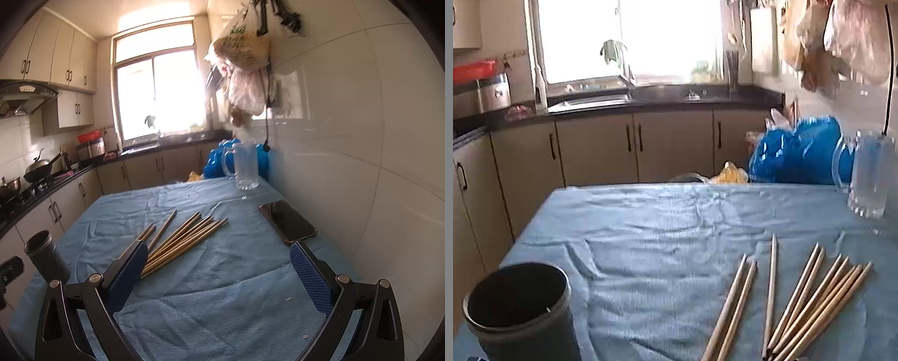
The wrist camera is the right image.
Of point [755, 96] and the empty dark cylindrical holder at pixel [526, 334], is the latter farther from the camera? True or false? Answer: false
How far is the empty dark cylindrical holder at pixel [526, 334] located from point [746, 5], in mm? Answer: That's roughly 1996 millimeters.
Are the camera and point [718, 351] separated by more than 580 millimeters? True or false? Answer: false
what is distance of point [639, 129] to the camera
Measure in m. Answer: It's roughly 1.601 meters from the lens.
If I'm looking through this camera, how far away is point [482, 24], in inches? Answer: Roughly 72.3 inches from the viewpoint.
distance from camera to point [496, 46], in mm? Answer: Looks like 1899 millimeters.
